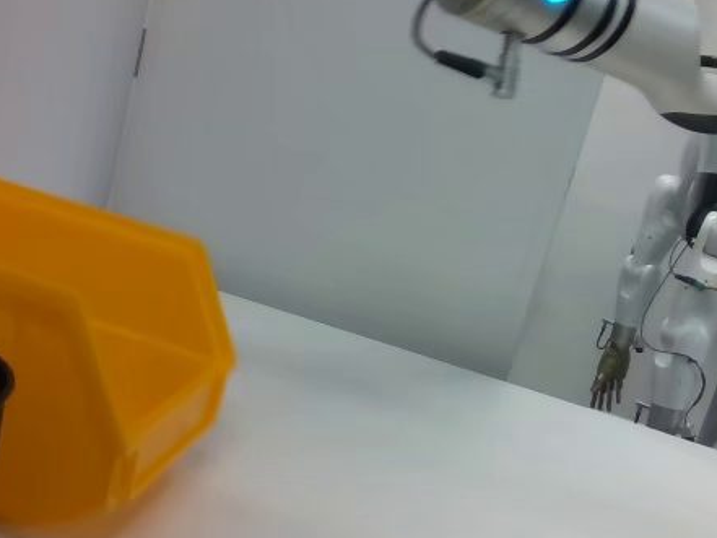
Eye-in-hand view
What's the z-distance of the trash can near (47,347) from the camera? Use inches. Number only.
16.4

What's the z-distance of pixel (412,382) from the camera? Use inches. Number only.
30.5

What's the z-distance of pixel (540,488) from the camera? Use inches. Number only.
25.4

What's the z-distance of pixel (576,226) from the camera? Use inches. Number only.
105.1

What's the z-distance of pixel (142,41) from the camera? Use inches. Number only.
34.8

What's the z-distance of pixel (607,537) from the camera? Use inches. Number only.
23.7

